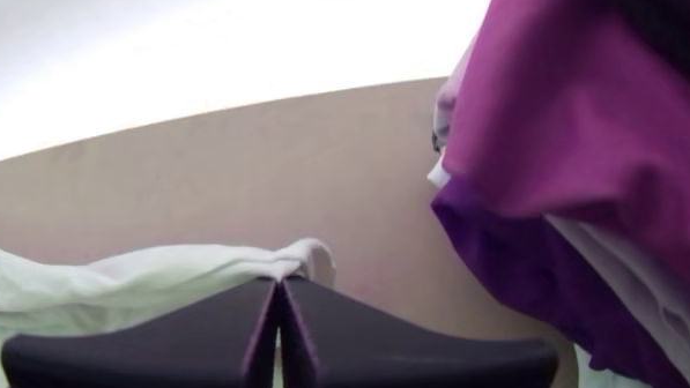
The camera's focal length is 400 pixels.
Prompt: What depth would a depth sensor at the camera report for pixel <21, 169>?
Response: 27.9 cm.

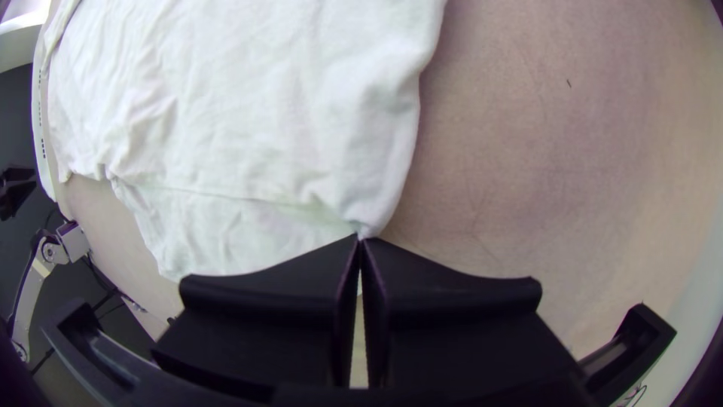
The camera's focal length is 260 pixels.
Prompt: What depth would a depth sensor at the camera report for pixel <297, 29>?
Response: 8.9 cm.

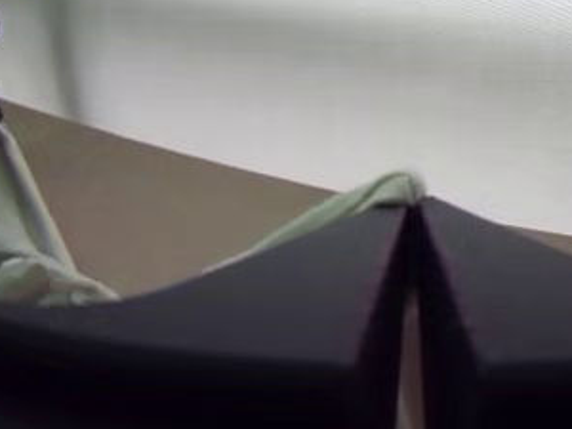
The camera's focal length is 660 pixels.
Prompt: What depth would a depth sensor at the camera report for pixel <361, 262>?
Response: 7.2 cm.

